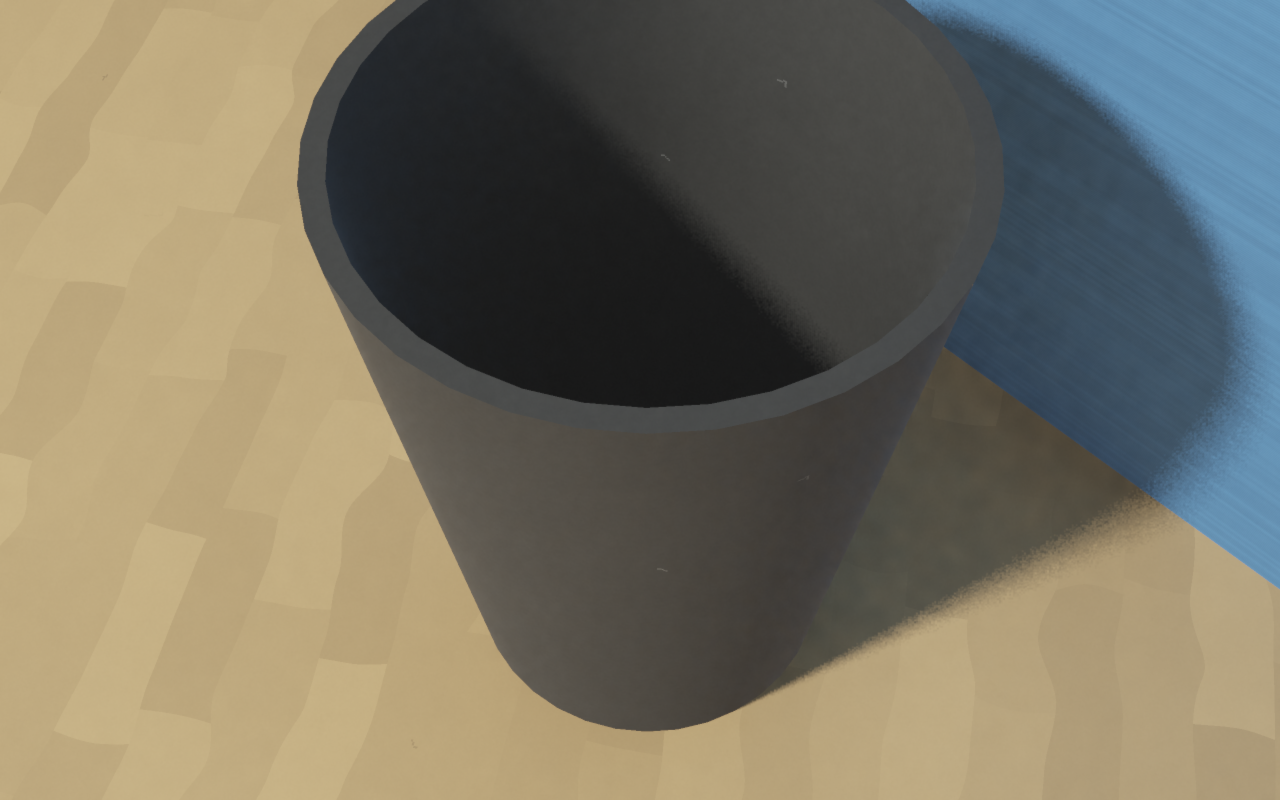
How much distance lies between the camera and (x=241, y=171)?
0.299 m

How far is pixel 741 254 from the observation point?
0.734 ft

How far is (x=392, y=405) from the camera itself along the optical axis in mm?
171

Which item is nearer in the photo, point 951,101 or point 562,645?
point 951,101

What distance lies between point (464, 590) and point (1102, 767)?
100 millimetres

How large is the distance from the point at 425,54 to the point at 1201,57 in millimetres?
97

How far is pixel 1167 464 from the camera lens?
0.248 metres

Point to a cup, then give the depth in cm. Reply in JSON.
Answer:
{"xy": [650, 284], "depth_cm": 23.2}

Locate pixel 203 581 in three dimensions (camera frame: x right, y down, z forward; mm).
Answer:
(-69, 29, 247)

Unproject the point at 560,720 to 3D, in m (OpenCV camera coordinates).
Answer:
(-0.012, 0.048, 0.233)

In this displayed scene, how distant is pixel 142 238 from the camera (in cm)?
28.9

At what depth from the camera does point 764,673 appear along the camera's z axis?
22.5cm

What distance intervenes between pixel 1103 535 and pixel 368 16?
0.182 metres

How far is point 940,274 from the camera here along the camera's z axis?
174mm

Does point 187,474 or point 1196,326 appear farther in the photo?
point 187,474

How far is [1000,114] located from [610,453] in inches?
4.19

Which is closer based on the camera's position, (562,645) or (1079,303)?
(562,645)

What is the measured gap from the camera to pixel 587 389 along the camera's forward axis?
247 mm
